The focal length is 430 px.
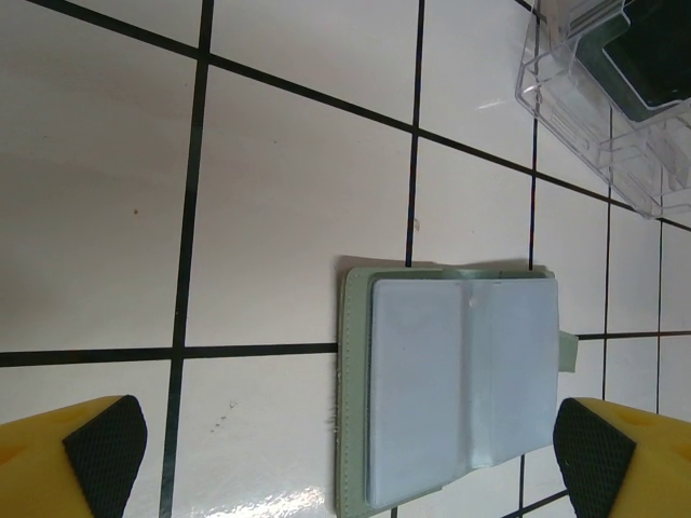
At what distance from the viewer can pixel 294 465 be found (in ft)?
0.531

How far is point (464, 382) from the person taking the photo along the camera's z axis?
0.671 feet

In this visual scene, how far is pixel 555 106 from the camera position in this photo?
0.881ft

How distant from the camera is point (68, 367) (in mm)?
121

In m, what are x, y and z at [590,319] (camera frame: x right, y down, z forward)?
(0.171, 0.041, 0.295)

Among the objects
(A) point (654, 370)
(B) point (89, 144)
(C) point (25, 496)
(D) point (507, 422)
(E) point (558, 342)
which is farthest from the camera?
(A) point (654, 370)

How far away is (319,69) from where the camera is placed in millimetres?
170

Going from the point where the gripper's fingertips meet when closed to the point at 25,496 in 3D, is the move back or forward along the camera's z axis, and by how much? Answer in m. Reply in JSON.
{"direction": "back", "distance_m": 0.032}

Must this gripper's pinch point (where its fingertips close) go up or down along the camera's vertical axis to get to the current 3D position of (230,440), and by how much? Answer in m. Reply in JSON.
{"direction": "down", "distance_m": 0.028}

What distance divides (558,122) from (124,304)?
26.9 centimetres

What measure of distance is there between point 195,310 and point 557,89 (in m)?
0.257

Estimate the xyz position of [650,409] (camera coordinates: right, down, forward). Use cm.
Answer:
(25.6, 12.3, 35.2)

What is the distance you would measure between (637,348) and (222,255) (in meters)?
0.346

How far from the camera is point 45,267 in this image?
11.8 centimetres

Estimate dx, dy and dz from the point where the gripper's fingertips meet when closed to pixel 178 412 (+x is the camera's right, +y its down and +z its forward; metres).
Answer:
(-0.055, 0.015, 0.044)

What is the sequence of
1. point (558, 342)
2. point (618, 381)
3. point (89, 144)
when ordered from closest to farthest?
point (89, 144) → point (558, 342) → point (618, 381)

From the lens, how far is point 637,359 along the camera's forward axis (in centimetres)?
33.9

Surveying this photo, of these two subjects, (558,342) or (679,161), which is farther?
(679,161)

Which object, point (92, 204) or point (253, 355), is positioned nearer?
point (92, 204)

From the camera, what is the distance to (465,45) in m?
0.222

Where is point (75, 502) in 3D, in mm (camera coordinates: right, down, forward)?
(-46, 41, 72)

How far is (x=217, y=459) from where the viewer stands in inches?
5.71

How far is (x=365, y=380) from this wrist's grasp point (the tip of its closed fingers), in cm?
8.4

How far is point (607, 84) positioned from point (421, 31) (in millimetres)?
132

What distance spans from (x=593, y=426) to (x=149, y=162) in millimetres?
136

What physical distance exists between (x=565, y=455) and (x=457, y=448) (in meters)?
0.120

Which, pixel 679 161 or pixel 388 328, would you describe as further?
pixel 679 161
